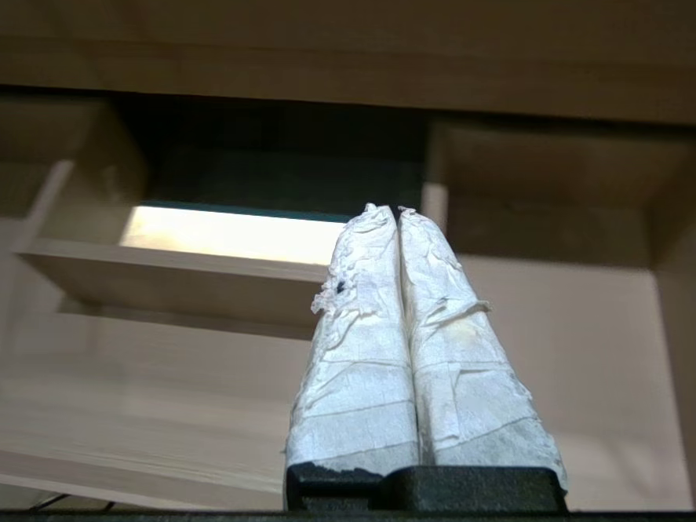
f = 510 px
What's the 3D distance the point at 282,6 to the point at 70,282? 37.2 centimetres.
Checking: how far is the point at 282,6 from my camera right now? 41.1 centimetres.
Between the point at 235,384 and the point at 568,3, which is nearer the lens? The point at 568,3.
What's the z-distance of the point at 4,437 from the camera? 52.9 centimetres.
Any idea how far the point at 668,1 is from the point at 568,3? 6.8 centimetres.
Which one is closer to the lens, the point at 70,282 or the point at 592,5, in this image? The point at 592,5.
